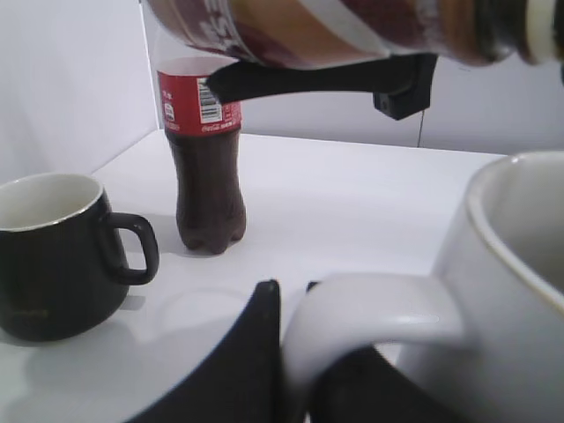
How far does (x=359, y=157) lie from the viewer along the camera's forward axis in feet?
1.859

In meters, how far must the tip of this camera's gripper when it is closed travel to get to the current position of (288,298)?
0.215

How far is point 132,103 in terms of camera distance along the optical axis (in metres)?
0.588

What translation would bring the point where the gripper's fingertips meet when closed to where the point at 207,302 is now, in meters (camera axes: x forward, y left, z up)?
(0.205, 0.058, -0.048)

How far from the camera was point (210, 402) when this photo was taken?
0.065 m

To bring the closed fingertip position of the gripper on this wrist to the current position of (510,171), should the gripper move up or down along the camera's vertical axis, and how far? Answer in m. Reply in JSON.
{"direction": "up", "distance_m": 0.037}

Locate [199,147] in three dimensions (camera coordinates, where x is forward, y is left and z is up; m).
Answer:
(0.329, 0.063, 0.037)

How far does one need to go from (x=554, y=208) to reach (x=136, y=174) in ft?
1.568

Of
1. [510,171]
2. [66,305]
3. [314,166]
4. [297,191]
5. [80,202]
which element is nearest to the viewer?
[510,171]

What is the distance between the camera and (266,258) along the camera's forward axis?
1.225 ft

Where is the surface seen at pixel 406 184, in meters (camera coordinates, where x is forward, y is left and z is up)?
(0.498, -0.143, 0.013)

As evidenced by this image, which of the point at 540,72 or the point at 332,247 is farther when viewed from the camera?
the point at 540,72

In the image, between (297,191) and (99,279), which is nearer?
(99,279)

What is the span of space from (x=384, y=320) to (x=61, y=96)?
18.74 inches

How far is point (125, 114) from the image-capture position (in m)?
0.574

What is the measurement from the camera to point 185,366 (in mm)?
275

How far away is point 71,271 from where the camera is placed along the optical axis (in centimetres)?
27.7

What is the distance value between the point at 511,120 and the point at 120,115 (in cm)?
51.0

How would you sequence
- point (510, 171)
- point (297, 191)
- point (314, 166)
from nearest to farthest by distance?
point (510, 171) → point (297, 191) → point (314, 166)

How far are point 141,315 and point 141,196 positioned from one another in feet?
0.612

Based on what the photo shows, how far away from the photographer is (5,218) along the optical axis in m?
0.295

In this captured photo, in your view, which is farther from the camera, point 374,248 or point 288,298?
point 374,248

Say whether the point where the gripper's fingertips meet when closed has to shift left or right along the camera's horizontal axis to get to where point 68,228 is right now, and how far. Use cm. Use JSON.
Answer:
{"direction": "left", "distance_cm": 13.3}

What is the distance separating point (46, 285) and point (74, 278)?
0.052ft

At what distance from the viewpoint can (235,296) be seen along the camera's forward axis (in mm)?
331

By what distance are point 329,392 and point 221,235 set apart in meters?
0.304

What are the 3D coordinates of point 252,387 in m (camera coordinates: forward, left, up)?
(0.070, 0.005, -0.031)
